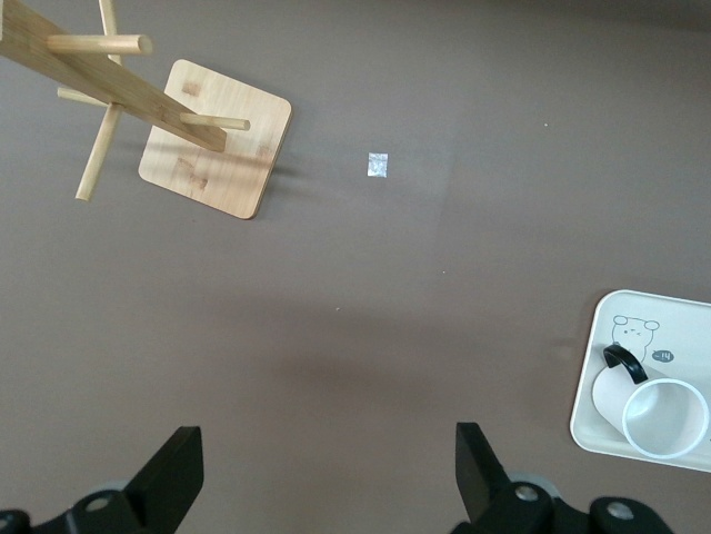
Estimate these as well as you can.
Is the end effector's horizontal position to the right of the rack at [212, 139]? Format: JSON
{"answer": true}
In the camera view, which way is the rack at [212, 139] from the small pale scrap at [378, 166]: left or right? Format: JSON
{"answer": "left"}
